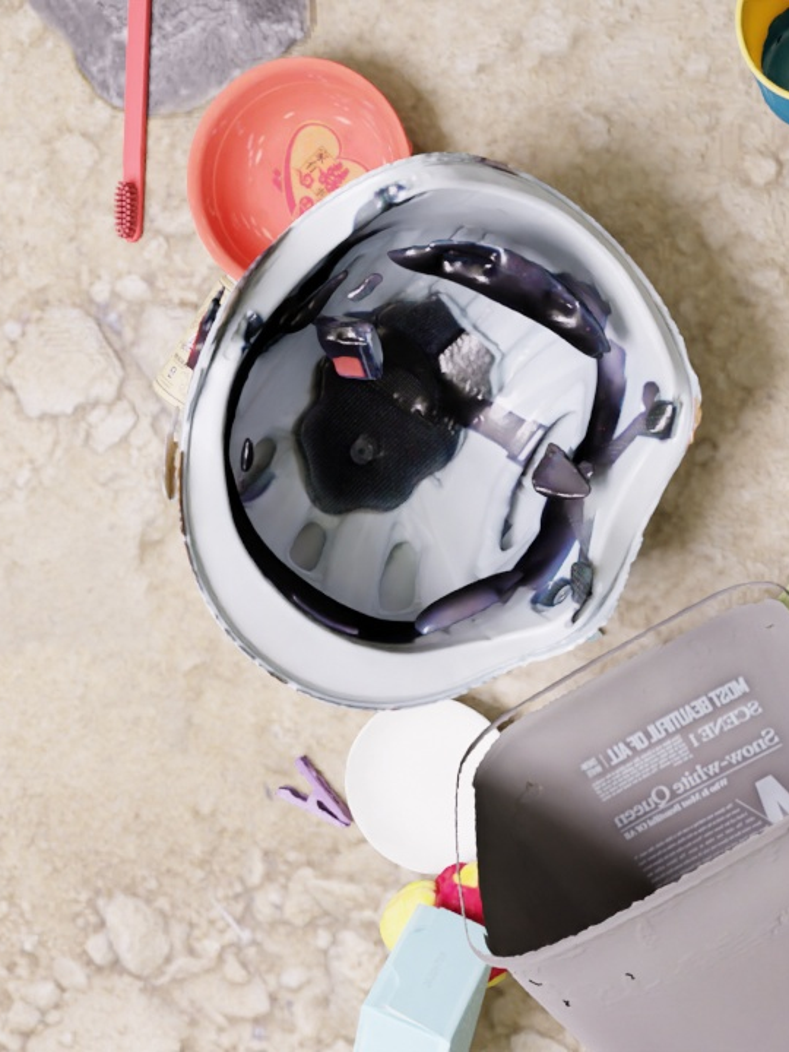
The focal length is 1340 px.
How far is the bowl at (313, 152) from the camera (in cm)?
74.7
